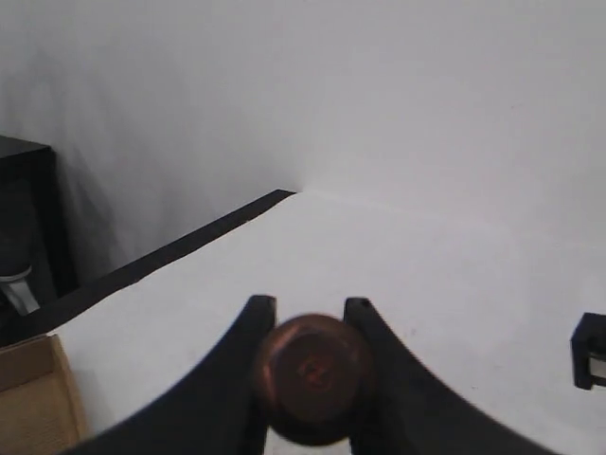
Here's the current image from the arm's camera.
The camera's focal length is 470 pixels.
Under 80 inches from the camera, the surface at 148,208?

yep

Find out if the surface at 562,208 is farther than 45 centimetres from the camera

yep

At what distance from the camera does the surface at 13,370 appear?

42.9 centimetres

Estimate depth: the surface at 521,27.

61.6 centimetres

